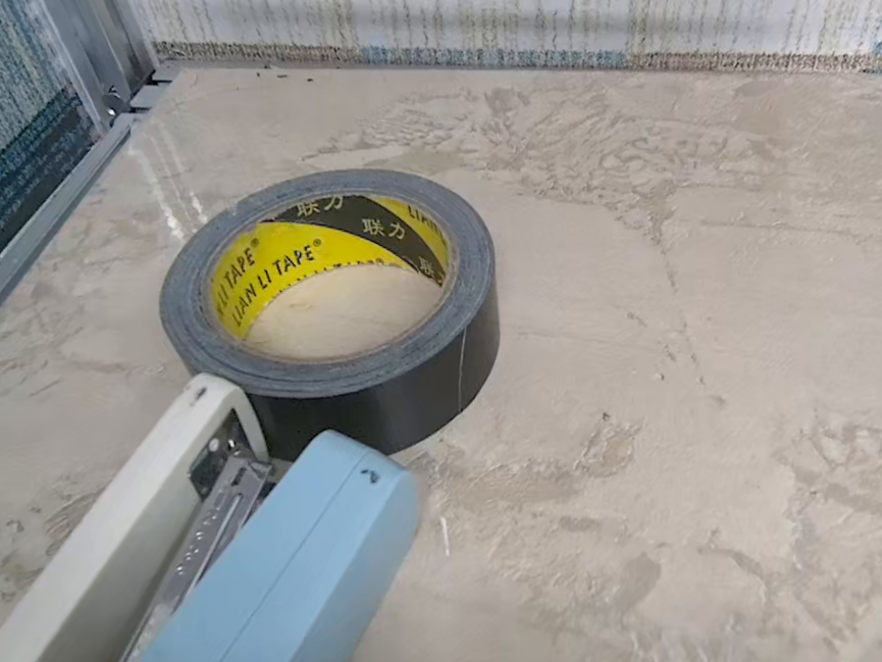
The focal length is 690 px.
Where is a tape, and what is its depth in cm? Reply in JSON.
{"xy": [357, 217], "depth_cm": 25.4}
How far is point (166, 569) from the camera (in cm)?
15.9
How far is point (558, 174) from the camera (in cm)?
30.7
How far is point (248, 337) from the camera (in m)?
0.245
